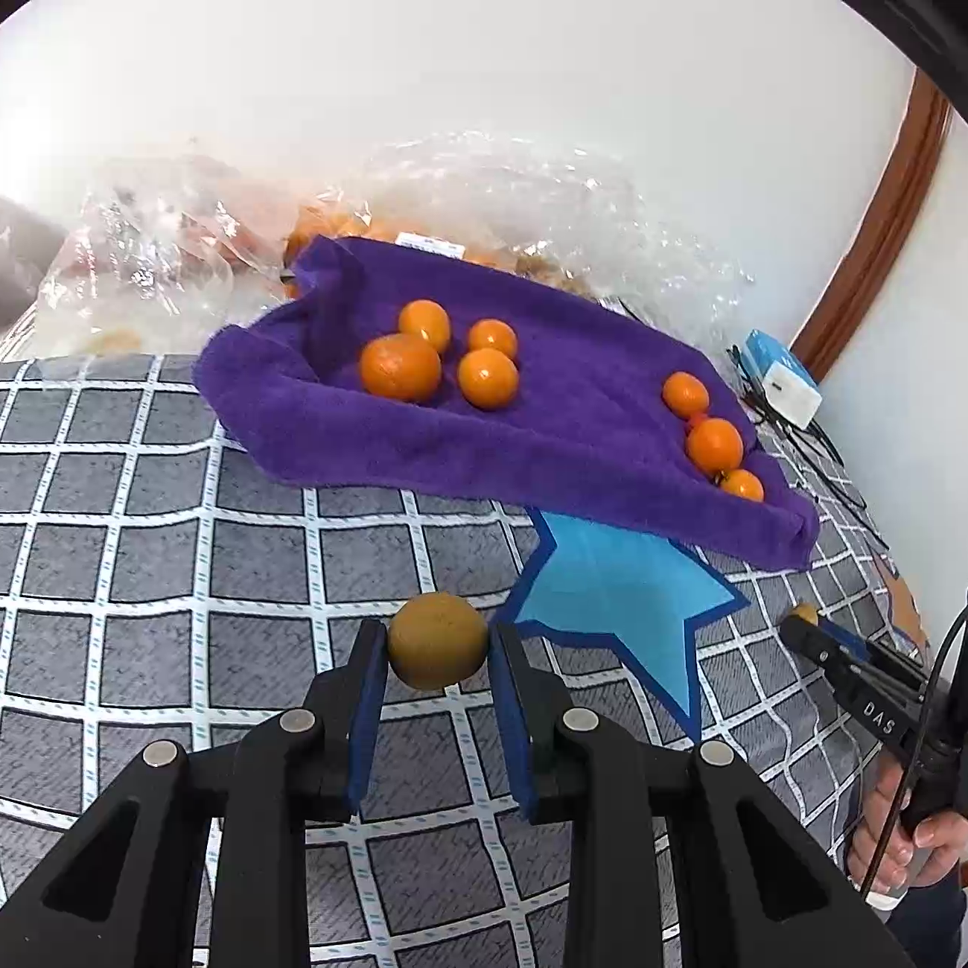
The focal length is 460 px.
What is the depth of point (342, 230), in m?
0.317
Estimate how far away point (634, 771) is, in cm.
6.2
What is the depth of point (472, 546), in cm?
19.3
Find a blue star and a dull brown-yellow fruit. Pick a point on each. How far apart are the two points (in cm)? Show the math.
Blue star: at (623, 596), depth ≈ 20.0 cm
Dull brown-yellow fruit: at (437, 650), depth ≈ 10.9 cm
Gap across the image ≈ 8.7 cm
Depth gap = 20.0 - 10.9 = 9.1 cm
Total distance = √(gap across the image² + depth gap²) = √(8.7² + 9.1²) = 12.6 cm
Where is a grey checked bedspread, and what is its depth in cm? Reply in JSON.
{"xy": [72, 567], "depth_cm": 13.4}
